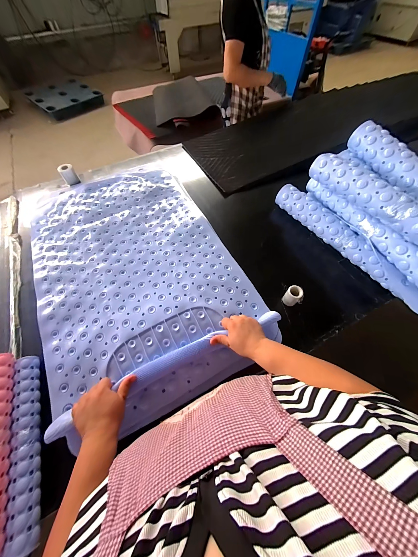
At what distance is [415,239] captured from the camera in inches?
21.12

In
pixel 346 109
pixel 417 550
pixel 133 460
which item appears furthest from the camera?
pixel 346 109

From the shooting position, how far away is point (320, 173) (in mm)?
700

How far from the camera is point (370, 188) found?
1.948ft

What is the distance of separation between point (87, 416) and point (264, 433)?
36.8 cm

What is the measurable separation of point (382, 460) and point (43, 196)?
134.2cm

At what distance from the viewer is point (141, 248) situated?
0.69m

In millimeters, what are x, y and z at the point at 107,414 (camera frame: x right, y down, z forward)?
(-204, 274, 405)

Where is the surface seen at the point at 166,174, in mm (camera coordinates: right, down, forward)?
(-190, -472, 910)

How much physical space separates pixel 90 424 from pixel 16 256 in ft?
2.29

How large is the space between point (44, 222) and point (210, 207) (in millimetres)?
662

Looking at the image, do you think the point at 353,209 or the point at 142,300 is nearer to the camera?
the point at 142,300

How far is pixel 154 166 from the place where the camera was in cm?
103.0

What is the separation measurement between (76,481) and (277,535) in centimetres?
37.7

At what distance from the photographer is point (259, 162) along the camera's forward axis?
0.95 metres

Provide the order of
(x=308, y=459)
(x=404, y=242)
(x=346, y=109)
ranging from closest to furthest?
(x=308, y=459)
(x=404, y=242)
(x=346, y=109)

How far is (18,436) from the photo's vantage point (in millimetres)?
444

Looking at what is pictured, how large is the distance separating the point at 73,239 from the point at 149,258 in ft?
0.98

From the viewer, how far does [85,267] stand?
65.2 cm

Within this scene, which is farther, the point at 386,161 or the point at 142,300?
the point at 386,161

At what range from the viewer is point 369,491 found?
0.16 m

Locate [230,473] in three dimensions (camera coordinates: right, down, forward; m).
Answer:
(0.022, 0.198, 0.205)
